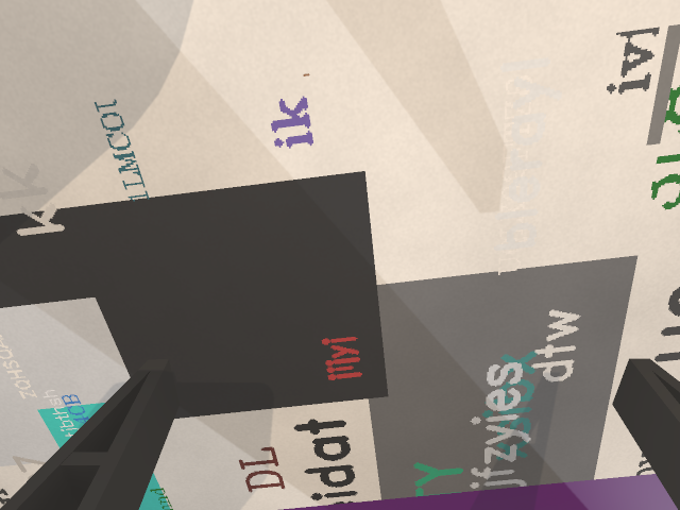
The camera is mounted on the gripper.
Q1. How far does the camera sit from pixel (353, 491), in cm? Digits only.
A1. 14.4

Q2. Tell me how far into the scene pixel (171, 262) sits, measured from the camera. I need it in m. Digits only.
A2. 0.106

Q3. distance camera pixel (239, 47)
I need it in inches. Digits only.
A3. 3.3

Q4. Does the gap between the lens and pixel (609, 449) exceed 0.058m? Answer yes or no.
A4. Yes

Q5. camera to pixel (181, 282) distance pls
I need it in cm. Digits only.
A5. 10.8

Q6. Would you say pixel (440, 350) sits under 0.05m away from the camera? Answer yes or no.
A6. No

